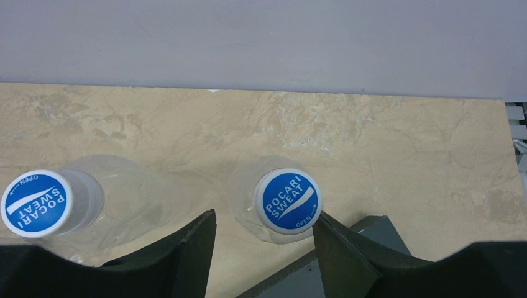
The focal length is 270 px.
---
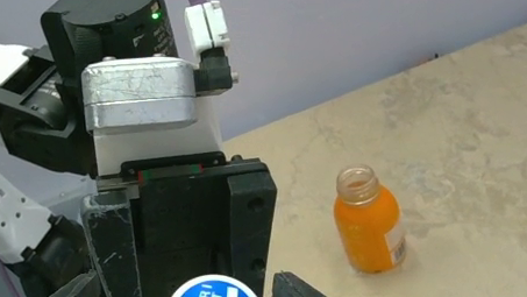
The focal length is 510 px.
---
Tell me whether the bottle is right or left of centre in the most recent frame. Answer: right
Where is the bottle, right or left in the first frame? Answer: left
